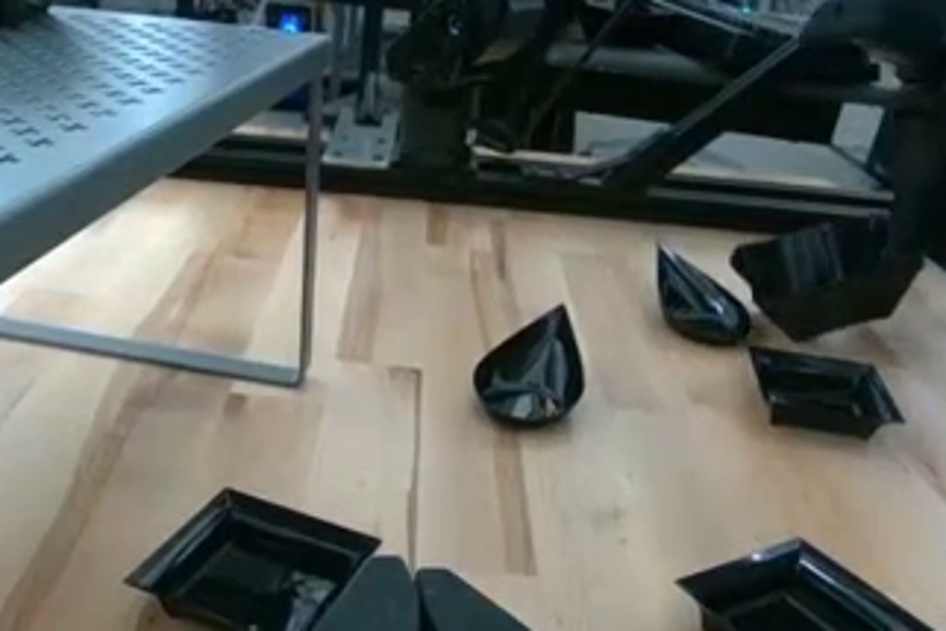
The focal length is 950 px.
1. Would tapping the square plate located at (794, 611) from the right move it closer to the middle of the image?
yes
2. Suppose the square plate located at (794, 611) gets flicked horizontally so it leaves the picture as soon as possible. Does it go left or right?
right
